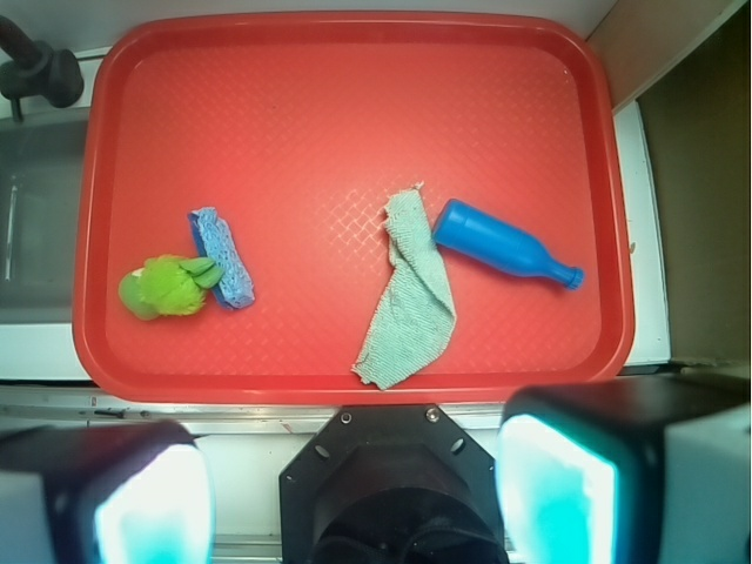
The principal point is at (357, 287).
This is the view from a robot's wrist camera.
Operator: Relative to the camera, what is the 3D location of the blue sponge? Give three values in inches along the axes x right, y down, z forward.
Robot: -3.6, -0.8, 10.2
Operator: camera frame is x right, y down, z forward. where is the blue bottle, in inches?
Robot: 4.1, -1.1, 10.5
Operator: x, y, z in inches of the green animal relative to the camera (x right, y down, z forward)?
Robot: -4.7, 0.0, 9.7
